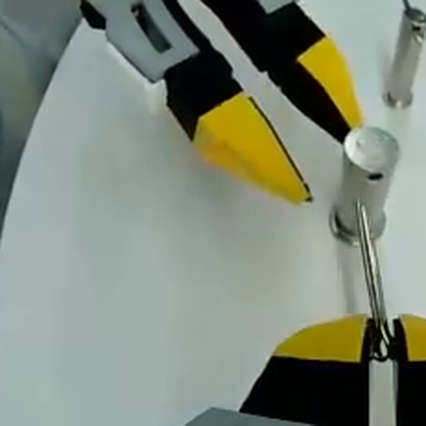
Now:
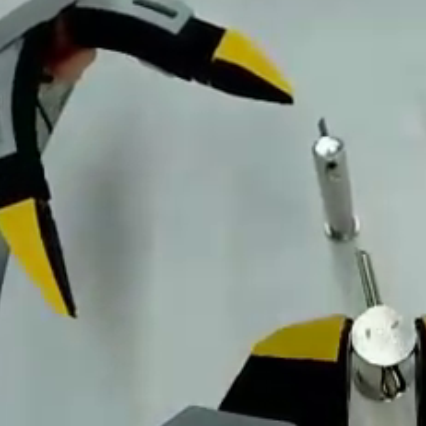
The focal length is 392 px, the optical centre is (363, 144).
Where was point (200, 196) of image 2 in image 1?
hidden
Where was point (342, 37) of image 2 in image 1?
out of view
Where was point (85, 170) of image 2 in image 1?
hidden
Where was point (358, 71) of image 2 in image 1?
out of view
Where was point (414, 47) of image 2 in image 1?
out of view
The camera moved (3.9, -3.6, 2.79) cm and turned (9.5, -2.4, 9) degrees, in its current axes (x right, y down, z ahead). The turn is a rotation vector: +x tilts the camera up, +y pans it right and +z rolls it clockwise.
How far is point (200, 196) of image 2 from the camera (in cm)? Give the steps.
Match in image 1: hidden, so can't triangulate
Depth by eye ≈ 22.5 cm
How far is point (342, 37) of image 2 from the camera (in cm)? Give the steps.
Match in image 1: out of view, so can't triangulate
Depth by eye ≈ 34.8 cm
